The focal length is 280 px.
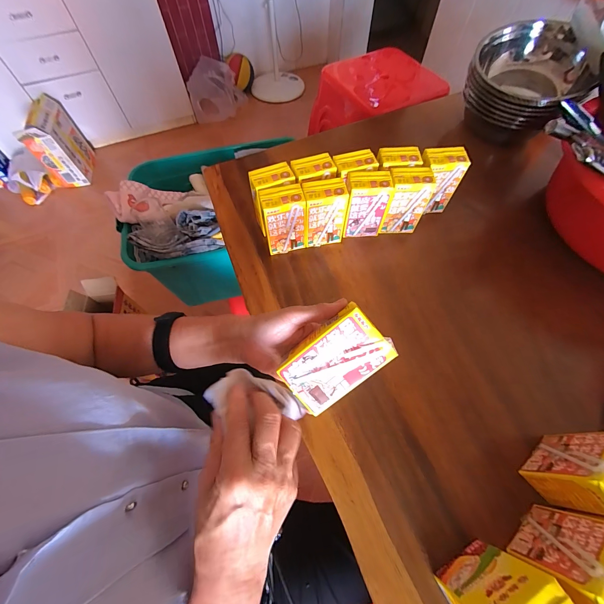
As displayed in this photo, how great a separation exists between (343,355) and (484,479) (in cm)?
24.7

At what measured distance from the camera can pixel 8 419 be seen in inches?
6.84

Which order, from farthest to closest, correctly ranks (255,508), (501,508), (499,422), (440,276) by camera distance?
(440,276) → (499,422) → (501,508) → (255,508)

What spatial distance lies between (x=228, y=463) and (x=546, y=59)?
904 mm

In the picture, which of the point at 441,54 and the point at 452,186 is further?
the point at 441,54

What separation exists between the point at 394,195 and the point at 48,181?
2063 mm

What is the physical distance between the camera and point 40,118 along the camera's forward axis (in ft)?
4.584

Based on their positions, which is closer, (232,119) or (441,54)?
(441,54)

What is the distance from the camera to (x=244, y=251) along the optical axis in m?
0.480

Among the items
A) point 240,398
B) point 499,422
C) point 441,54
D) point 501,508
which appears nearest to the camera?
point 240,398

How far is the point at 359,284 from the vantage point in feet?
1.512

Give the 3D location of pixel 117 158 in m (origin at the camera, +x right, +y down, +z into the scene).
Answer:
(-1.203, -0.936, 1.839)

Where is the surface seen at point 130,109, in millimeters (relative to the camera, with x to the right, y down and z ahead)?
(-1060, -1190, 1739)

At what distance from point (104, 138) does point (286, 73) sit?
136.5cm

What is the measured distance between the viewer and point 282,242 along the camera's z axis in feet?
1.536

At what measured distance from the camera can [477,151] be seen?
25.03 inches

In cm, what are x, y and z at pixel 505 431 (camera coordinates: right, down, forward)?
(25.9, 16.5, 35.9)

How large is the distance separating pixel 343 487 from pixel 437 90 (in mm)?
956

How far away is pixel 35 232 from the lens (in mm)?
1532

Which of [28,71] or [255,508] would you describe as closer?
[255,508]

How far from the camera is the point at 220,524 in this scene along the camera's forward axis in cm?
20.7

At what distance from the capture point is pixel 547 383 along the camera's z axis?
38.7cm

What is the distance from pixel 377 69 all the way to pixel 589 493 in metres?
1.018
